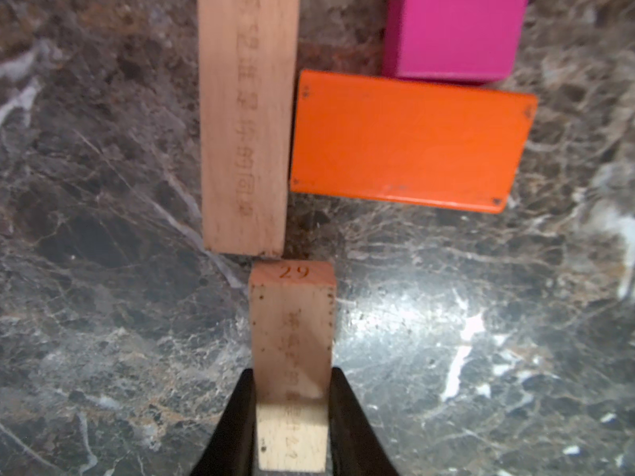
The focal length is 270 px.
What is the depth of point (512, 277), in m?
0.095
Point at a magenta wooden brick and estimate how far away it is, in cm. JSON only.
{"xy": [451, 40], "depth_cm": 6.4}
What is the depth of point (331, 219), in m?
0.092
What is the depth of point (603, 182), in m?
0.085
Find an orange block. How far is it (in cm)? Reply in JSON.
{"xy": [392, 139], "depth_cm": 7.0}
